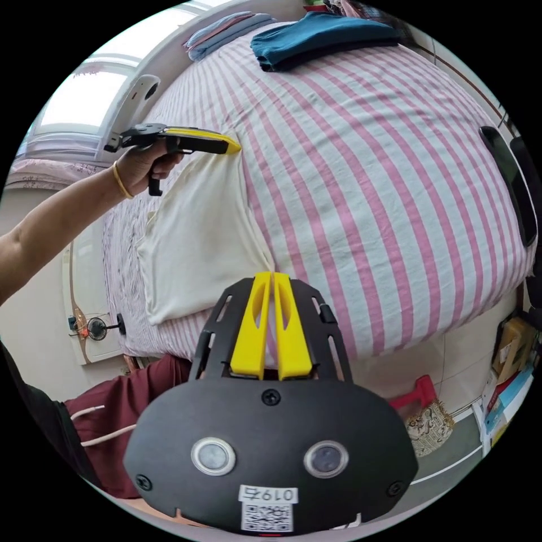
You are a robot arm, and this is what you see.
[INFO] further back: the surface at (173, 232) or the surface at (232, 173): The surface at (173, 232)
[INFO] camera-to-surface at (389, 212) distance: 0.12m
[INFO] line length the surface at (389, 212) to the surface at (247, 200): 0.18m
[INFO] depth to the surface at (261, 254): 0.20m
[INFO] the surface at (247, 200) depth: 0.21m
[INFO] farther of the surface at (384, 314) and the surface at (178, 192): The surface at (178, 192)
